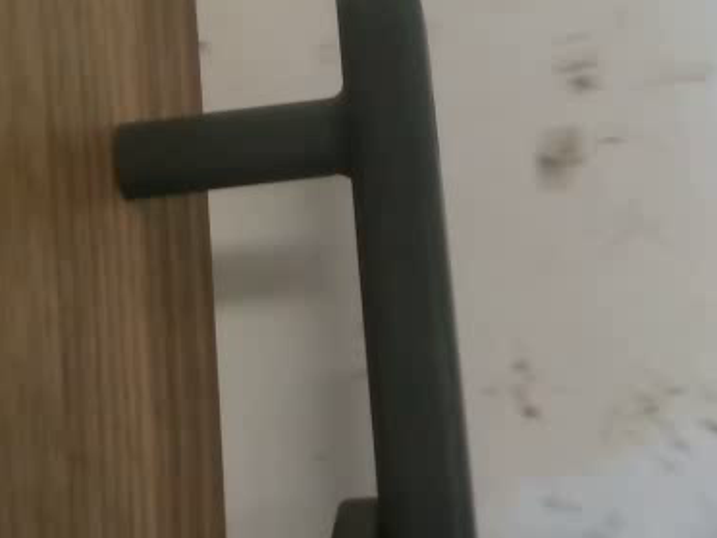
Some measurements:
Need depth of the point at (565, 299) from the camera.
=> It's roughly 0.254 m from the lens.
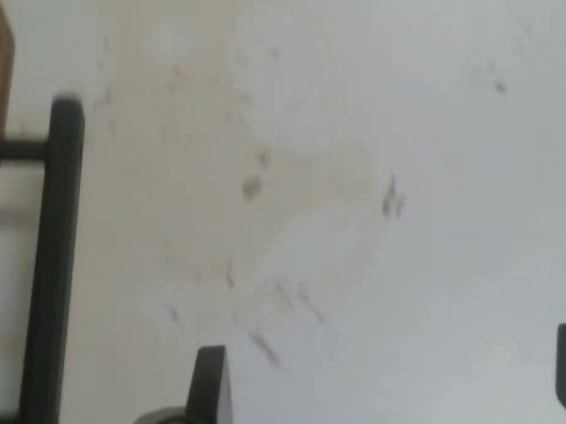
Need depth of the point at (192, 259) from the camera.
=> It's roughly 0.407 m from the lens.
